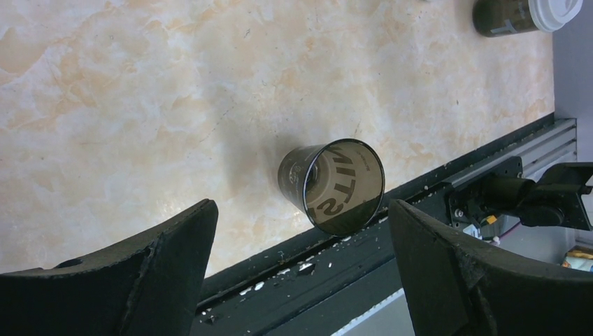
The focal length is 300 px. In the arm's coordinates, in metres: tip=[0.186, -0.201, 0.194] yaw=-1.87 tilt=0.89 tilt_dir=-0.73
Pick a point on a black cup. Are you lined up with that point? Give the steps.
Black cup: pixel (330, 174)
Where the gripper would land if lowered vertically: (220, 174)
Error right in the image ≈ 0.121 m
Error up in the image ≈ -0.005 m
Image right, in the arm's axes = (cos(yaw), sin(yaw)) = (cos(-1.87), sin(-1.87)) = (-0.295, -0.956)
Image up, in the arm's axes = (-sin(yaw), cos(yaw)) = (0.956, -0.295)
Move = error right · image right + error up · image up = 0.121 · (-0.295, -0.956) + (-0.005) · (0.956, -0.295) = (-0.040, -0.114) m
New position = tip + move = (0.186, -0.201) + (-0.040, -0.114) = (0.146, -0.315) m
Distance to move = √((-0.040)² + (-0.114)²) = 0.121 m
Lined up (within 0.02 m)? 0.121 ≥ 0.02, so no
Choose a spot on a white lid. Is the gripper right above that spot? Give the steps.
White lid: pixel (546, 19)
Where the gripper would land if lowered vertically: (220, 174)
Error right in the image ≈ 0.386 m
Error up in the image ≈ 0.187 m
Image right, in the arm's axes = (cos(yaw), sin(yaw)) = (cos(-1.87), sin(-1.87)) = (-0.295, -0.956)
Image up, in the arm's axes = (-sin(yaw), cos(yaw)) = (0.956, -0.295)
Move = error right · image right + error up · image up = 0.386 · (-0.295, -0.956) + 0.187 · (0.956, -0.295) = (0.065, -0.424) m
New position = tip + move = (0.186, -0.201) + (0.065, -0.424) = (0.251, -0.625) m
Distance to move = √(0.065² + (-0.424)²) = 0.429 m
Lined up (within 0.02 m)? 0.429 ≥ 0.02, so no
